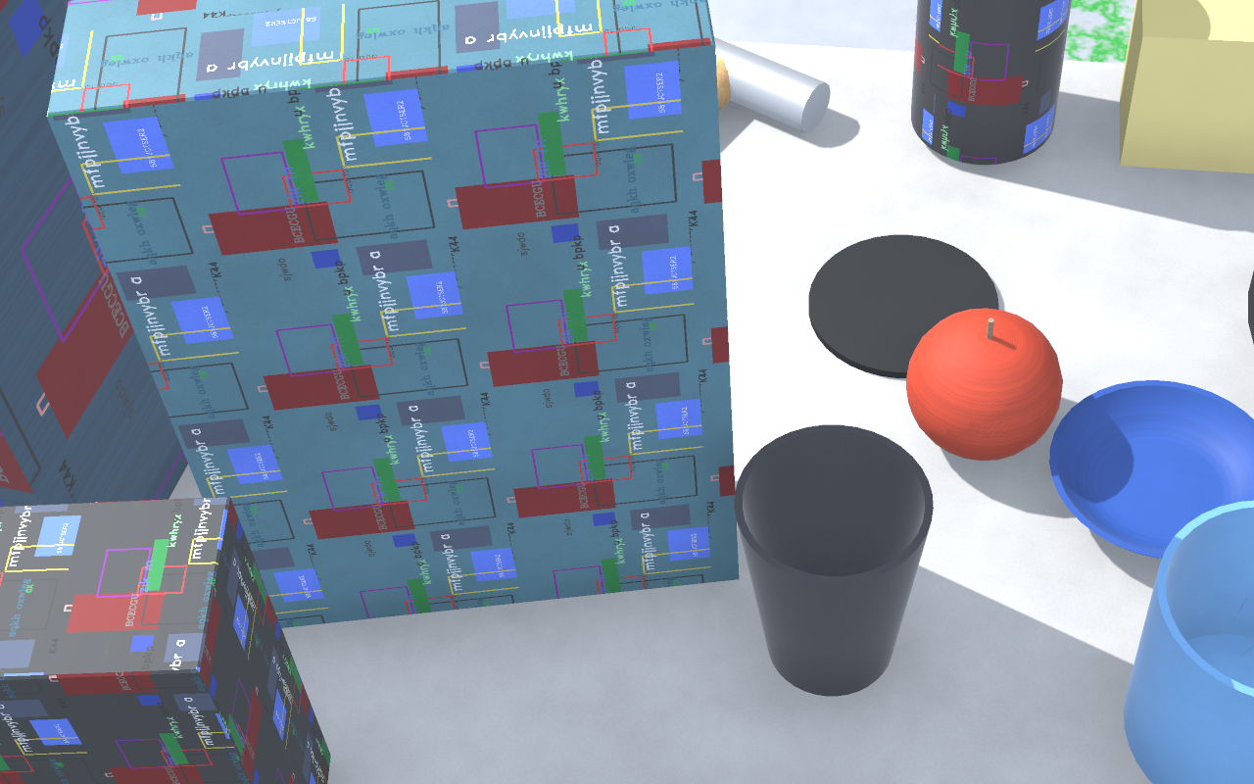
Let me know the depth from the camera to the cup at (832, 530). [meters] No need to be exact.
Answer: 0.73 m
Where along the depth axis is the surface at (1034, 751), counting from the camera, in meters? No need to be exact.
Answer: 0.70 m
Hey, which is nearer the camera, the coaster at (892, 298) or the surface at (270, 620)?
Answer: the surface at (270, 620)
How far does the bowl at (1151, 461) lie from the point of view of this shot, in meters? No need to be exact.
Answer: 0.78 m
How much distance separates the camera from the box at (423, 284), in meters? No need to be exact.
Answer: 0.62 m
